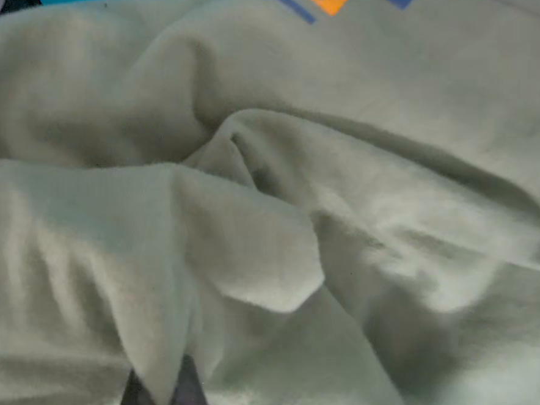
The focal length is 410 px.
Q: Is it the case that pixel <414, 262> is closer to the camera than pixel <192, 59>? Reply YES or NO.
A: NO
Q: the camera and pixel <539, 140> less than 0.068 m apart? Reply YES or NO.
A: NO
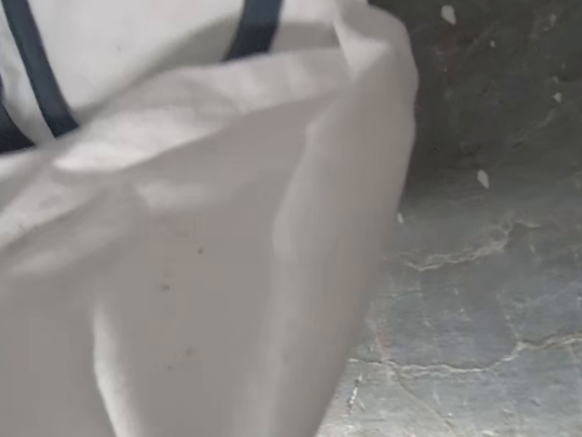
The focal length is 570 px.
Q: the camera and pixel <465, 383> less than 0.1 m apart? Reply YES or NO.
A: NO
